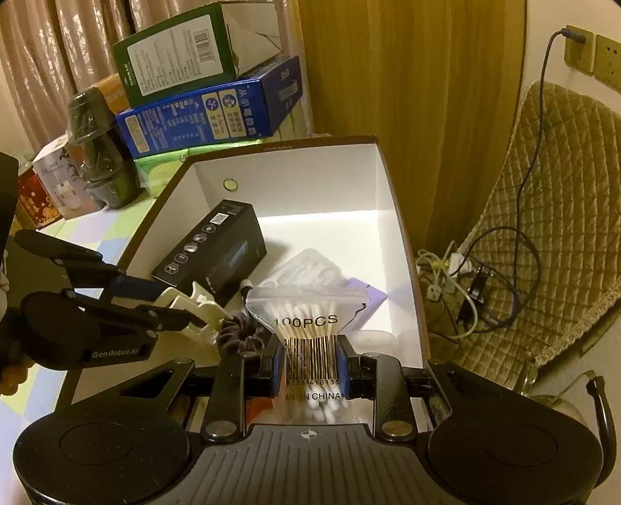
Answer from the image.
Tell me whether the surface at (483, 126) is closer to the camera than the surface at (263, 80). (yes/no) No
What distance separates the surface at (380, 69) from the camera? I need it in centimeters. 51.7 cm
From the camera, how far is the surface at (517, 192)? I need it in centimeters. 52.2 cm
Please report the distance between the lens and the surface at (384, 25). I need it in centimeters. 44.7 cm
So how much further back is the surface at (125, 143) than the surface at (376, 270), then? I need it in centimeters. 13.2 cm
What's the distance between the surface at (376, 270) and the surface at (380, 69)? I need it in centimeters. 43.5 cm
